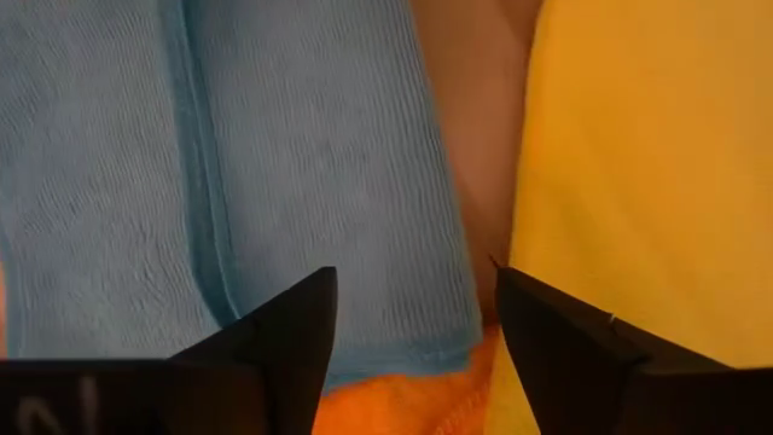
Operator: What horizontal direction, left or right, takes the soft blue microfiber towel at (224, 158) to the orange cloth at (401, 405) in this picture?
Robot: Right
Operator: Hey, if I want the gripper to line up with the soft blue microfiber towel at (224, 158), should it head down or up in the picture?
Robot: Up
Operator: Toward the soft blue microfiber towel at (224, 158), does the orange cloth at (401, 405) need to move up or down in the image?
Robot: Up
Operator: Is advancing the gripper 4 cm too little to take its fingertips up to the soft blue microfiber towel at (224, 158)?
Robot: Yes
